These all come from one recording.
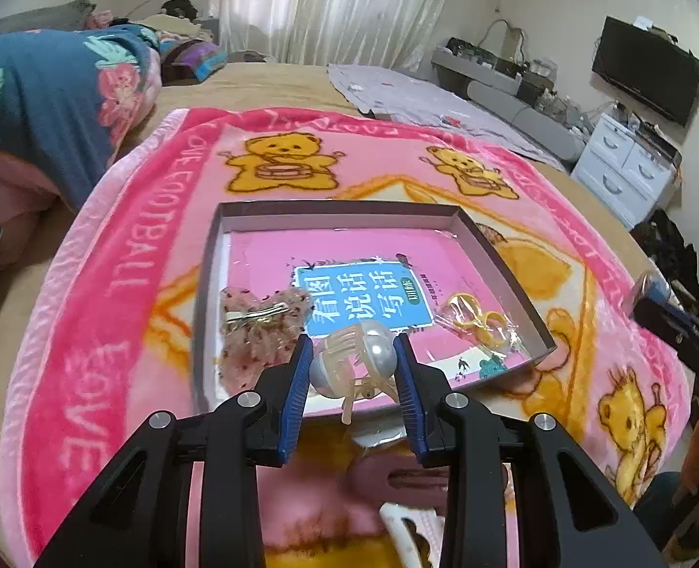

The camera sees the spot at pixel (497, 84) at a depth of 67 inches.
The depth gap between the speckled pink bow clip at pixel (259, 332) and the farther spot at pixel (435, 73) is 85 inches.
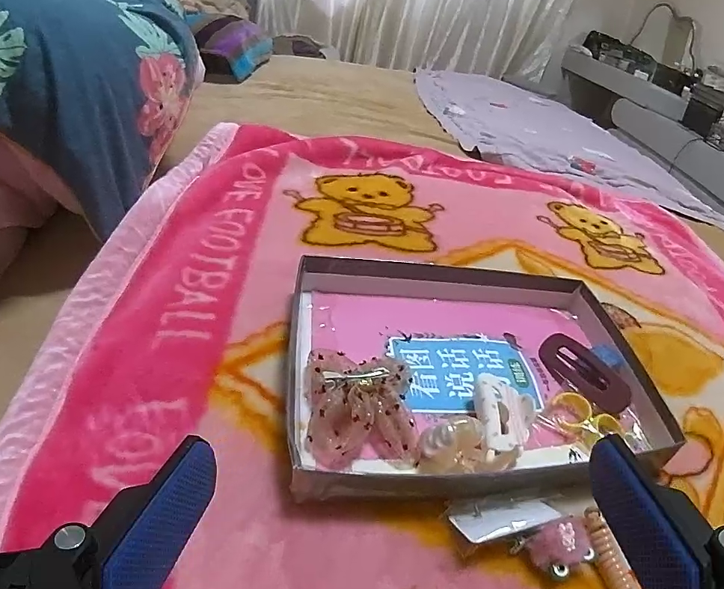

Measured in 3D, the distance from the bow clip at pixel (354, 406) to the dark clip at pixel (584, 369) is 8 inches.
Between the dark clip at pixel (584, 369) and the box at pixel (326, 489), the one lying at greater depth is the dark clip.
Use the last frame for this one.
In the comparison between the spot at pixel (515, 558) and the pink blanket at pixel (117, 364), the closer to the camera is the spot at pixel (515, 558).
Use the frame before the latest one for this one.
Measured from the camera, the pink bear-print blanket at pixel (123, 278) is 10 inches away.
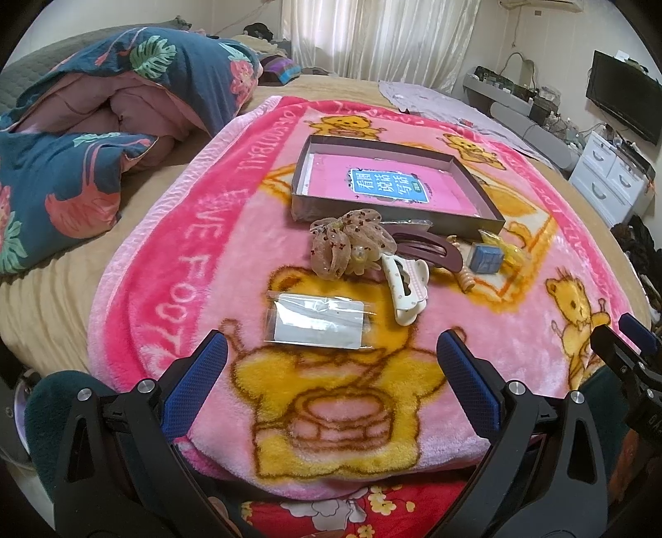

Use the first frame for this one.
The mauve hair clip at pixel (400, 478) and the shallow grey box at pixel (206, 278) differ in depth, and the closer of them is the mauve hair clip.
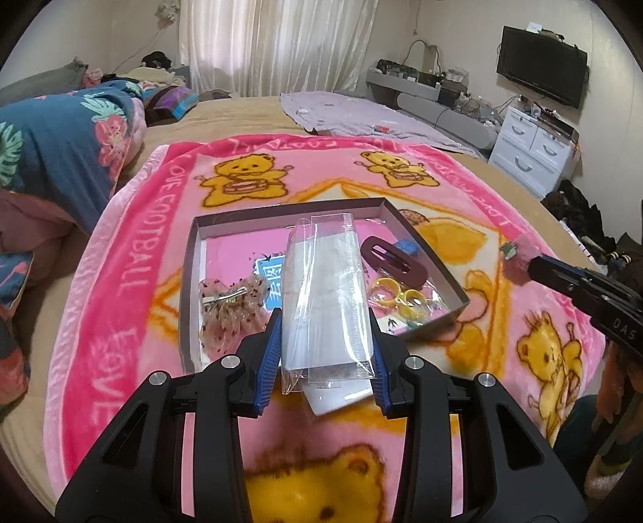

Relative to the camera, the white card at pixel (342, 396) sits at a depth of 7 inches.
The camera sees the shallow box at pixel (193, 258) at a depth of 11 inches.
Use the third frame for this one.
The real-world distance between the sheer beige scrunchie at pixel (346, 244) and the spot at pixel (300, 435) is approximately 7 inches.
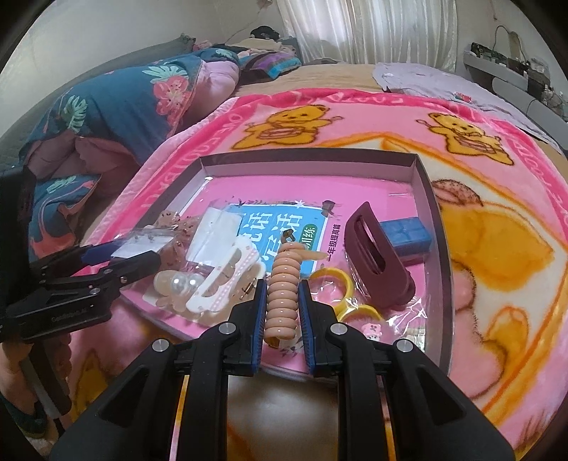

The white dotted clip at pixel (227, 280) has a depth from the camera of 6 inches.
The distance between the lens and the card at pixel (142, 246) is 7 inches.
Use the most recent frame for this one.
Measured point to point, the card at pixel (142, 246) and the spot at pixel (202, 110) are 24 inches apart.
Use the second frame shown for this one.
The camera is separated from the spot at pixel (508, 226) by 25 inches.
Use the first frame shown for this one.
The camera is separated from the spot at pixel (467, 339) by 11 inches.
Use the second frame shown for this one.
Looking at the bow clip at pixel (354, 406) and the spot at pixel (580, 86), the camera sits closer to the bow clip at pixel (354, 406).
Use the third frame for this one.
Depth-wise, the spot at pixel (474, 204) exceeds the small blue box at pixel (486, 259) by 5 inches.
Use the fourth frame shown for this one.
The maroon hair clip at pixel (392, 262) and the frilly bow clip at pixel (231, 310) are 8 inches apart.
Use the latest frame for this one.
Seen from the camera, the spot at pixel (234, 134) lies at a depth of 17 inches.
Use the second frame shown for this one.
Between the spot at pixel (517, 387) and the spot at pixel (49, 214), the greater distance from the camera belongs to the spot at pixel (49, 214).
